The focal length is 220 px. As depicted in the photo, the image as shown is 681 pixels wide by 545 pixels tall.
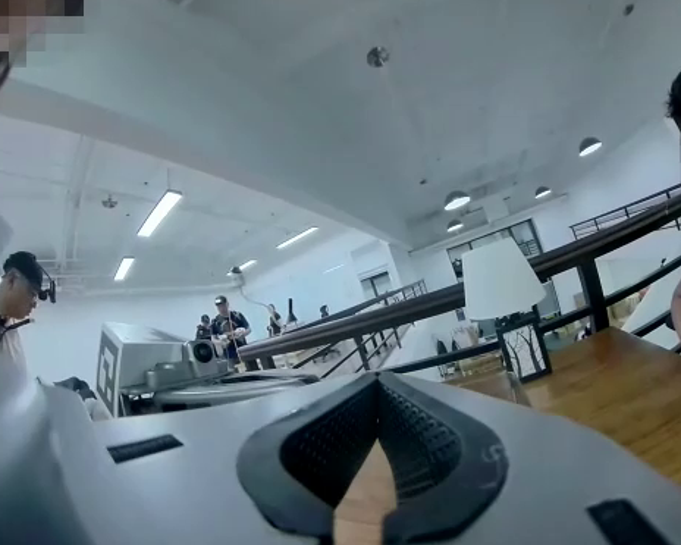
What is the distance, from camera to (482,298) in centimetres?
44.7

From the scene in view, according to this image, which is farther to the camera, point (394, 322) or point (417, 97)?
point (417, 97)

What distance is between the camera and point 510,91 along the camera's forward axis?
216.9 centimetres

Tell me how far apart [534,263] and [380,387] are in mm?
710

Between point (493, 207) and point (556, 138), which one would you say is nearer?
point (556, 138)

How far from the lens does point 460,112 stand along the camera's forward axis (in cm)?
256.7

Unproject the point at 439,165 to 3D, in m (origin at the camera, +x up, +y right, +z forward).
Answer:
(2.087, 1.850, 3.734)

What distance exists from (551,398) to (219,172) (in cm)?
202.2

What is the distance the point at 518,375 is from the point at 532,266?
33.5 cm

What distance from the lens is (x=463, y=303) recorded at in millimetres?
624

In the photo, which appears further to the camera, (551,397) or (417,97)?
(417,97)

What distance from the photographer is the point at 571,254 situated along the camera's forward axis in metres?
0.46

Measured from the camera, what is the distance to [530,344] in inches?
15.83

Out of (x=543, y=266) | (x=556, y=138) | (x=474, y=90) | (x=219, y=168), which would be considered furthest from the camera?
(x=556, y=138)

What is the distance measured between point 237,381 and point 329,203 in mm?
2605

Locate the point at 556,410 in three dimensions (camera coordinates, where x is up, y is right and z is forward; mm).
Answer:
(-268, 391, 256)

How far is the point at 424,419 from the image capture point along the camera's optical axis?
0.07 m

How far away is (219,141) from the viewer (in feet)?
4.60

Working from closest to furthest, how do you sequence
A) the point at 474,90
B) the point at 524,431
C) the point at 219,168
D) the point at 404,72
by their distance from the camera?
the point at 524,431
the point at 219,168
the point at 404,72
the point at 474,90

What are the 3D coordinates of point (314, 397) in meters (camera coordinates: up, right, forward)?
(-0.051, -0.012, 0.085)

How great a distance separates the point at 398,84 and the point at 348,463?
309.4 centimetres

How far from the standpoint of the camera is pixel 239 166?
5.103 ft

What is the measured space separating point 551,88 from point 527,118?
2.389 ft
